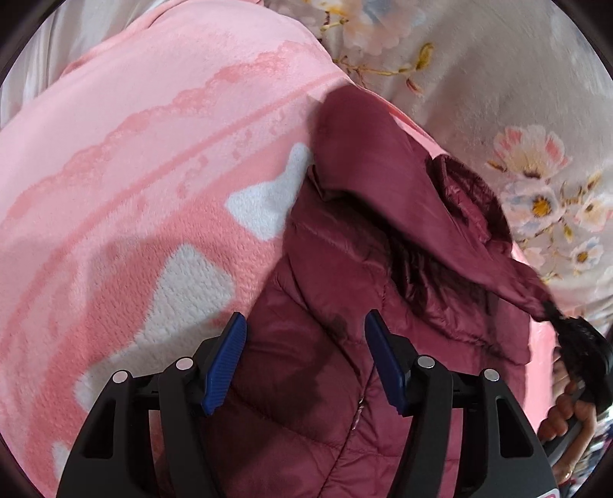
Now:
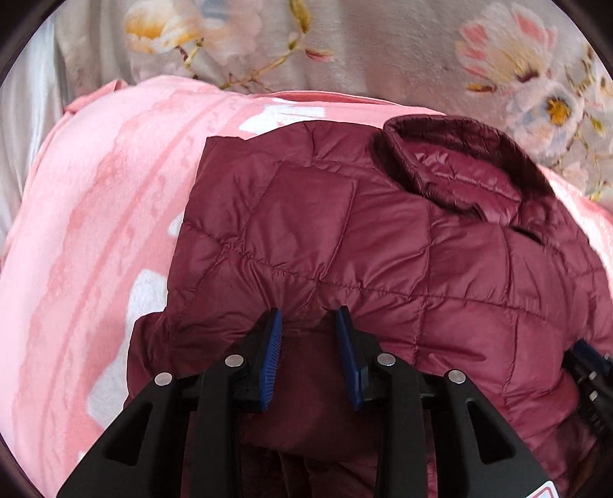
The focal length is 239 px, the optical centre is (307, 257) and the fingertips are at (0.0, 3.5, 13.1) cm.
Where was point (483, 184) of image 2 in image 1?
[472, 217]
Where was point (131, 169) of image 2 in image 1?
[290, 76]
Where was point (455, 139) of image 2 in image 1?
[467, 185]
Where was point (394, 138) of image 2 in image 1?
[442, 165]
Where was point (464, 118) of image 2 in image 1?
[478, 176]
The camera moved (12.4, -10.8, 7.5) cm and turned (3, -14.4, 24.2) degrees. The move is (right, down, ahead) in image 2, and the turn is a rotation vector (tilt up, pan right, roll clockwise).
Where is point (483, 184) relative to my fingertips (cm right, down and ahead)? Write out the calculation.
Same point in image 1: (472, 217)
Lens distortion: too large to triangulate
Depth by eye ≈ 20.3 cm
Right of the camera ≈ 19.6 cm
Down from the camera ≈ -8.1 cm
From the fingertips = (right, down, depth) - fingertips = (19.6, -8.1, 20.3) - (0.0, 3.5, 13.1) = (19.6, -11.6, 7.2) cm
Would the fingertips close on that exact spot? no
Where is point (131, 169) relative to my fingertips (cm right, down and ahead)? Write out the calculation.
Same point in image 1: (290, 76)
Lens distortion: too large to triangulate
Depth by eye ≈ 17.6 cm
Right of the camera ≈ -17.3 cm
Down from the camera ≈ -8.7 cm
From the fingertips = (right, down, depth) - fingertips = (-17.3, -8.7, 17.6) - (0.0, 3.5, 13.1) = (-17.3, -12.2, 4.5) cm
Would the fingertips close on that exact spot? no
